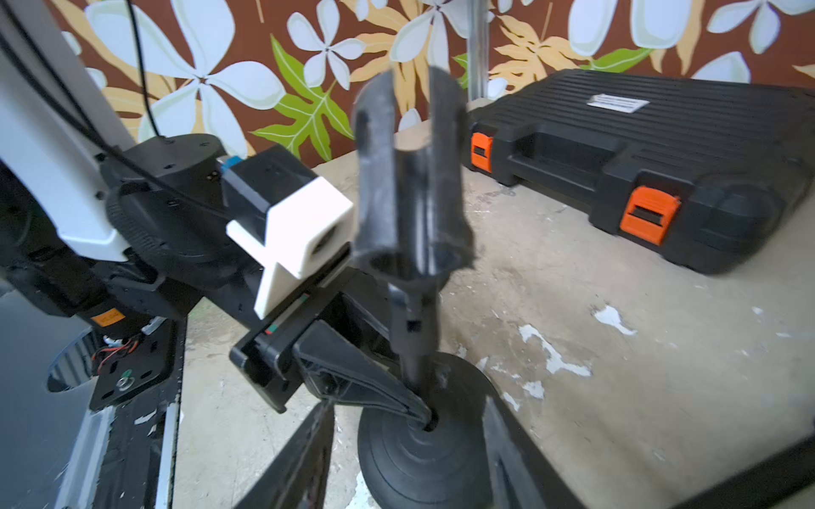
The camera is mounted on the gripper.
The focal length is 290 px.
the orange sticker seen at (108, 317) forward offset from the gripper tips along the tool axis ... 18.1 cm
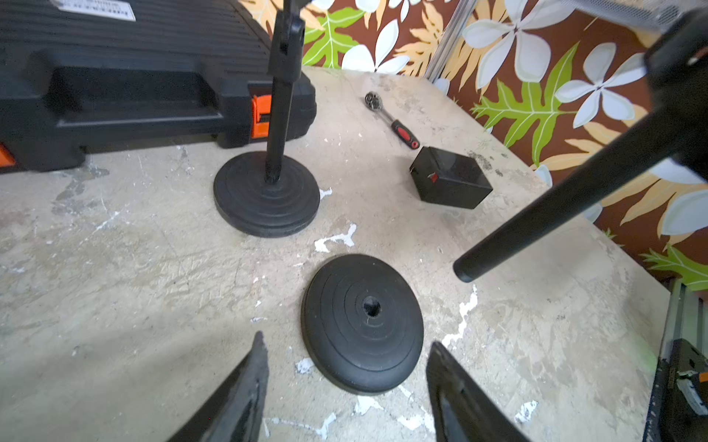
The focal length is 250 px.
the small black box seen at (448, 177) forward offset from the gripper tips along the tool axis ... 26.5 cm
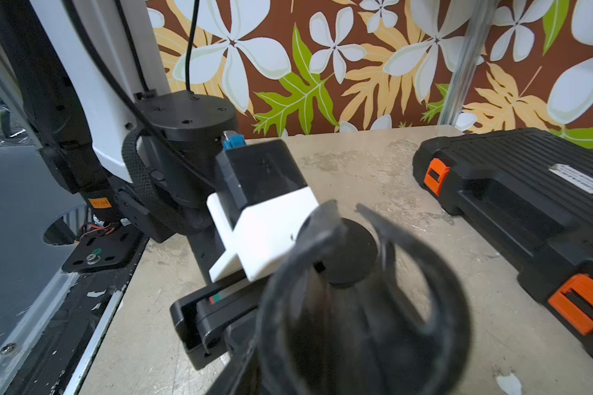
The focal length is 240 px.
the black tool case seen at (578, 241) forward offset from the gripper tips along the tool axis ... 14.1 cm
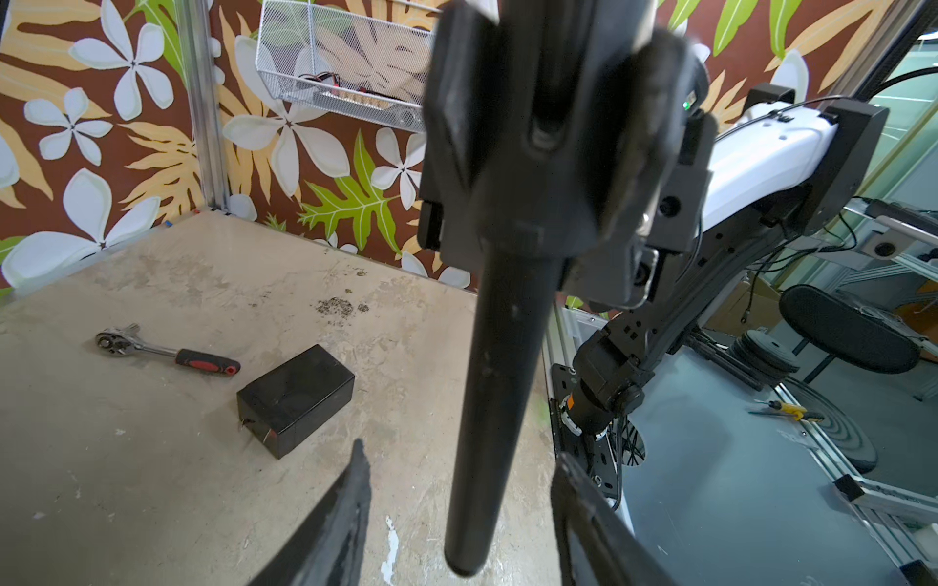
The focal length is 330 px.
the small black box seen at (298, 395) forward offset from the gripper tips along the tool axis ... 20.8 cm
